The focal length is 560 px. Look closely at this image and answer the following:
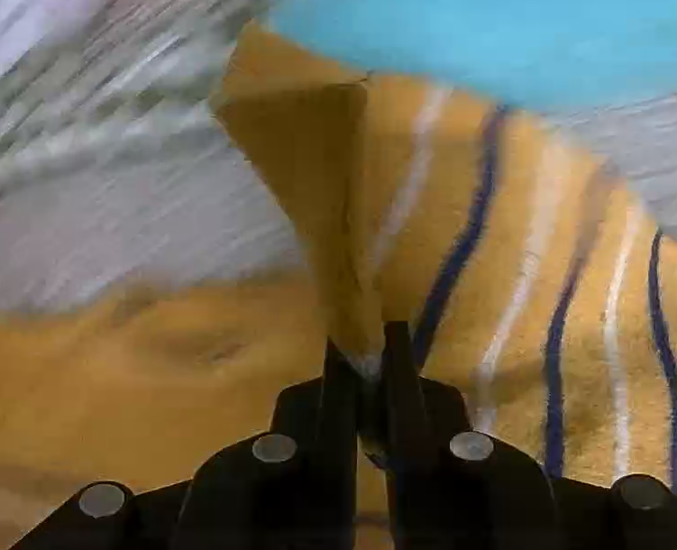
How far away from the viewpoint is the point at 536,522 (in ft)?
0.221

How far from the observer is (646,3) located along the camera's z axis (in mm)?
267

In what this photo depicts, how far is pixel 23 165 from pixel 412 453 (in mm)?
530

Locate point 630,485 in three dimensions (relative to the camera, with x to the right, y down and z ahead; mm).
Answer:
(42, 32, 69)

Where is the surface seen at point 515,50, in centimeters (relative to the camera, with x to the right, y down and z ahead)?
(10.9, -13.5, 30.6)

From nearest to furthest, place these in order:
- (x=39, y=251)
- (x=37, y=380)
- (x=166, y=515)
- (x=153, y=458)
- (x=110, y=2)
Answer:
(x=166, y=515)
(x=153, y=458)
(x=37, y=380)
(x=39, y=251)
(x=110, y=2)

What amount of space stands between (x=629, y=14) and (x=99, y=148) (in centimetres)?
43.0

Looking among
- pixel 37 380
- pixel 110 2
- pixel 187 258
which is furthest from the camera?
pixel 110 2

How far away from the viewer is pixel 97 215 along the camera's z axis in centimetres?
47.4

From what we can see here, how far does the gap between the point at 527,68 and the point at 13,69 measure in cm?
57.8

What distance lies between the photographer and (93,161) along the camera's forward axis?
1.539 feet

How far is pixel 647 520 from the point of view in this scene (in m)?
0.063

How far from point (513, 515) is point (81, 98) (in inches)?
19.67

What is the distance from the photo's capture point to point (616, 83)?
302 millimetres

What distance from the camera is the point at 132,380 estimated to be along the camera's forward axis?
31.8cm

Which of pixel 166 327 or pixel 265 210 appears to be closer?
pixel 166 327

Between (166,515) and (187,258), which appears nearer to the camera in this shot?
(166,515)

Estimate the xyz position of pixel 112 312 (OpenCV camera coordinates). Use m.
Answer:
(-0.163, 0.031, 0.377)

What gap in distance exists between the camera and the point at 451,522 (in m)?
0.076

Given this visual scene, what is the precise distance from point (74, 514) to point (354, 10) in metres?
0.335

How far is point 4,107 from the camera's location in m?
0.497

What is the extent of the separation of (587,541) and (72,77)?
0.575 m

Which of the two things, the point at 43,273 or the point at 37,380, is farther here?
the point at 43,273
